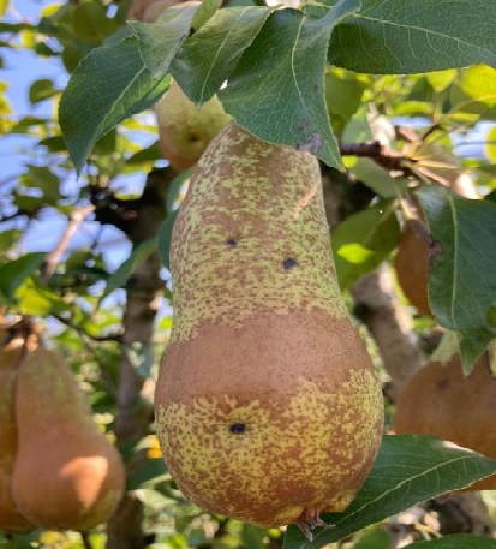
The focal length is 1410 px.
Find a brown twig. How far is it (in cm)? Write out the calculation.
Position in the image: (65, 240)
Opposite edges: (42, 279), (85, 206)
Size in the image = √((85 - 42)² + (279 - 206)²) = 85 px
Real size ≈ 5.1 cm
Depth = focal length · real size / size in the image = 1410 · 5.1 / 85 = 84.6 cm
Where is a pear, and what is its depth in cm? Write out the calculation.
Position in the image: (263, 345)
Opposite edges: (241, 129), (278, 525)
Size in the image = √((278 - 241)² + (525 - 129)²) = 398 px
Real size ≈ 13.0 cm
Depth = focal length · real size / size in the image = 1410 · 13.0 / 398 = 46.1 cm
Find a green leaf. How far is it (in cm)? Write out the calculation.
Position in the image: (462, 266)
Opposite edges: (453, 194), (470, 369)
Size in the image = √((470 - 453)² + (369 - 194)²) = 176 px
Real size ≈ 7.3 cm
Depth = focal length · real size / size in the image = 1410 · 7.3 / 176 = 58.5 cm
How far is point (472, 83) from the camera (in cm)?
64.7
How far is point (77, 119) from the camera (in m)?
0.508
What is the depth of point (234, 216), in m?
0.489
